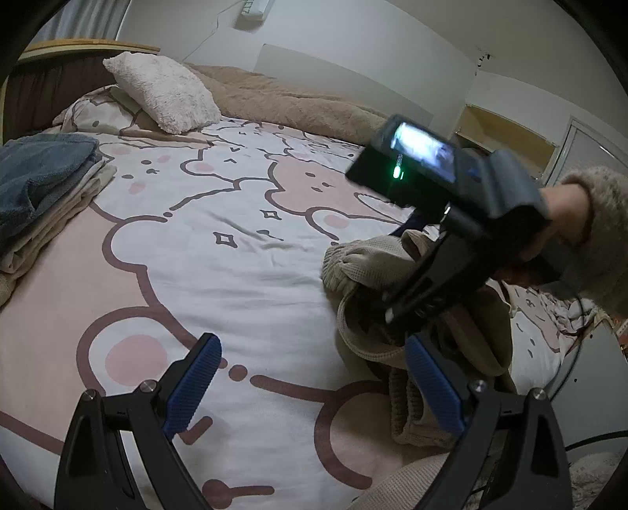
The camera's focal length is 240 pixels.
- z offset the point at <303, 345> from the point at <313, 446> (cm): 7
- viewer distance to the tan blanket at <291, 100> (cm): 86
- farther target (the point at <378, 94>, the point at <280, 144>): point at <378, 94>
